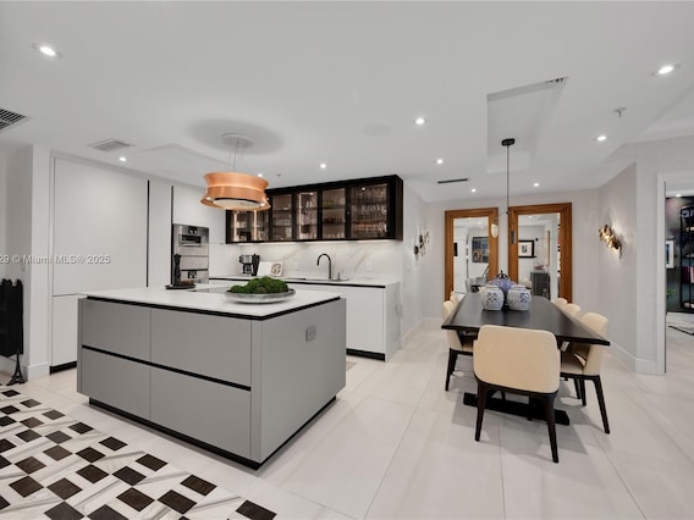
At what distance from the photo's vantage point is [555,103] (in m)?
2.42

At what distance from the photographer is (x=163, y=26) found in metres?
1.57

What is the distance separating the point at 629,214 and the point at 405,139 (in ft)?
9.68

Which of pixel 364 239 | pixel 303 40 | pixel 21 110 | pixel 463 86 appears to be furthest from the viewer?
pixel 364 239

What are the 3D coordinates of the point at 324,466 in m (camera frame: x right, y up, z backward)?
(-0.14, -1.26, -1.89)

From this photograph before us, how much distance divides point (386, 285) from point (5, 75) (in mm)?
3678

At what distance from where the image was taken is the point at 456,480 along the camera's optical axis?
1779 mm

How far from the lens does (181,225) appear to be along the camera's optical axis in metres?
4.77

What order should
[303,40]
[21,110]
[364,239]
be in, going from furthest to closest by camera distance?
[364,239], [21,110], [303,40]

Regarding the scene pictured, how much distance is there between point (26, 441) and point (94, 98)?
248 centimetres

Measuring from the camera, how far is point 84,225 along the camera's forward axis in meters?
3.65

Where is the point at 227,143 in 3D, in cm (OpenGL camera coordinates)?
(-121, 118, -314)

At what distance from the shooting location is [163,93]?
2.21 metres

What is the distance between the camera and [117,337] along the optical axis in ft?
7.86

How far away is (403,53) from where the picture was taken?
1.77m

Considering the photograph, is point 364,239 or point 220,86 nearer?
point 220,86

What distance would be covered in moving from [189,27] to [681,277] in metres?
9.10

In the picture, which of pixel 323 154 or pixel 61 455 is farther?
pixel 323 154

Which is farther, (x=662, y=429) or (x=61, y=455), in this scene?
(x=662, y=429)

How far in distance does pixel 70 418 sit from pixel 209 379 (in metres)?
1.47

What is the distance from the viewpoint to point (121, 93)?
7.28ft

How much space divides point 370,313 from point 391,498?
2.42m

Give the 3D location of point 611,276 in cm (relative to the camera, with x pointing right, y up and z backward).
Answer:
(372, -23, -439)
